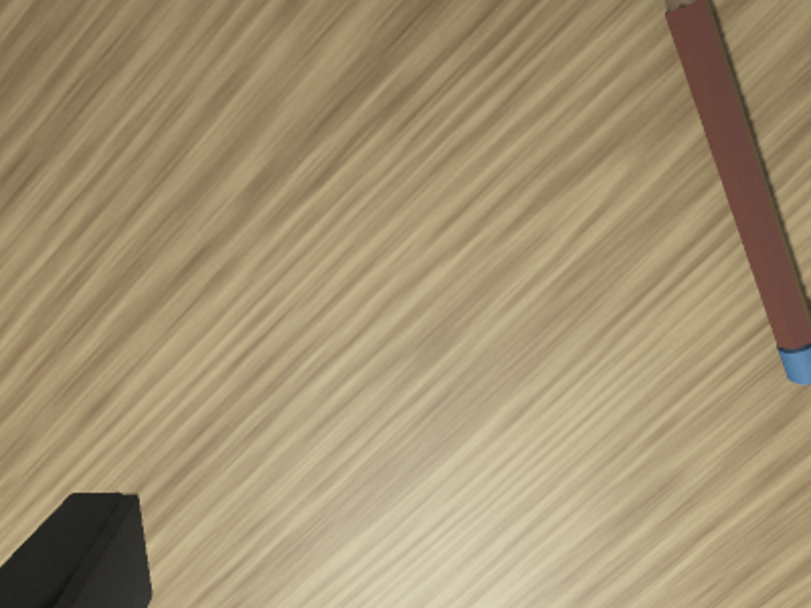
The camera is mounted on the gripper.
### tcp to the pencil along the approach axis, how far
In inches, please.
That'd be 3.4 inches.

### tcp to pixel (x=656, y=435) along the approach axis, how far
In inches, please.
That'd be 3.7 inches.

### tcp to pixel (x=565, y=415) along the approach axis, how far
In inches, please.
That'd be 3.7 inches.

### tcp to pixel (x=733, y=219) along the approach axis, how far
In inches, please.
That'd be 3.7 inches.

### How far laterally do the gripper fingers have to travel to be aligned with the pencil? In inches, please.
2.5 inches to the right or so.

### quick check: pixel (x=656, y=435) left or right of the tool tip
From what I can see, right.

